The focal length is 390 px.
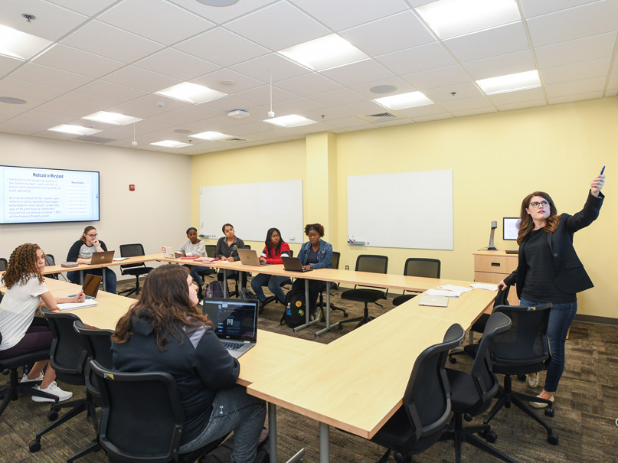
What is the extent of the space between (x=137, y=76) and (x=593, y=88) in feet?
16.9

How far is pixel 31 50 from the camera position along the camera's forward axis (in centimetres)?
344

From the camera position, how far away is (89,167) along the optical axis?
25.5 feet

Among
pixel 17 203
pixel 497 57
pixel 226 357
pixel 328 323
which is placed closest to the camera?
pixel 226 357

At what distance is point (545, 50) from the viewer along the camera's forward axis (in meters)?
3.47

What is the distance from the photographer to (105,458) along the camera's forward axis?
242 centimetres

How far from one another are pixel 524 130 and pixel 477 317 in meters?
3.75

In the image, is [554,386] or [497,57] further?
[497,57]

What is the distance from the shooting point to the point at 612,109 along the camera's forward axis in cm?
479

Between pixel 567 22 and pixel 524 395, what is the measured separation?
112 inches

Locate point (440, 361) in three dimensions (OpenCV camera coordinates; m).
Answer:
(0.60, 0.59, 1.75)

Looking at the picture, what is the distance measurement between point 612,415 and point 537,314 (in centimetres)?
114

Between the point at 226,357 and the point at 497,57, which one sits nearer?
the point at 226,357

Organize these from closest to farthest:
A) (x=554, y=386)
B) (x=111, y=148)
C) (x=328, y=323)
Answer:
(x=554, y=386) < (x=328, y=323) < (x=111, y=148)

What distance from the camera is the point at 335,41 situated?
340 centimetres

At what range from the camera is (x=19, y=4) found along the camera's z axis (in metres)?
2.65

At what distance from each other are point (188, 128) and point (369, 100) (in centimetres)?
318

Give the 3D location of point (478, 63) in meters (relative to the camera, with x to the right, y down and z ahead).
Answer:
(1.66, -1.65, 3.76)

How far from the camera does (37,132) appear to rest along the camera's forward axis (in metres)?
6.62

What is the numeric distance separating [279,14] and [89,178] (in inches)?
253

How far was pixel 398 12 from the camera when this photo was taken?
112 inches

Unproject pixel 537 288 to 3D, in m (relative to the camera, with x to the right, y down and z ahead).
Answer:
(1.63, 0.41, 2.73)

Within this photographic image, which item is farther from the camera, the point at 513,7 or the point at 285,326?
the point at 285,326
